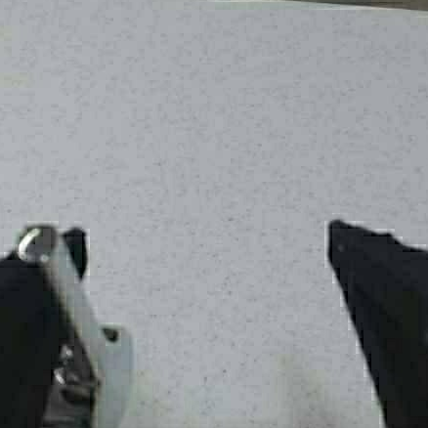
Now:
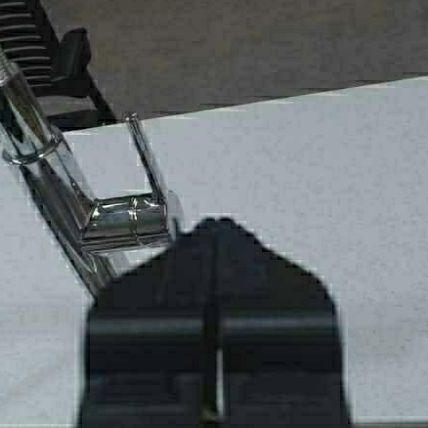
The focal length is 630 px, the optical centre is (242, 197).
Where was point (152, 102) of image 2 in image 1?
out of view
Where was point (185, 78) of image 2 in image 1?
out of view
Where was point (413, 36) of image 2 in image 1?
out of view
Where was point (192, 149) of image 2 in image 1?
[110, 70]
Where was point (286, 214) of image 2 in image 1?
[235, 221]
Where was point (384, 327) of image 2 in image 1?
out of view
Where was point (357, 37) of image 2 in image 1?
out of view
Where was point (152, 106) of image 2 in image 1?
out of view
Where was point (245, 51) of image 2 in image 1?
out of view
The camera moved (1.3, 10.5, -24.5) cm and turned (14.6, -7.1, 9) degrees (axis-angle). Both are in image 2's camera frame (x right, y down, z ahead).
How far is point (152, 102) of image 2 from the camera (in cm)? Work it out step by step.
In image 1: out of view, so can't triangulate
Depth ~ 262.1 cm
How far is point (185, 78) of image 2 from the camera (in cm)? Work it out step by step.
In image 1: out of view, so can't triangulate
Depth ~ 270.7 cm
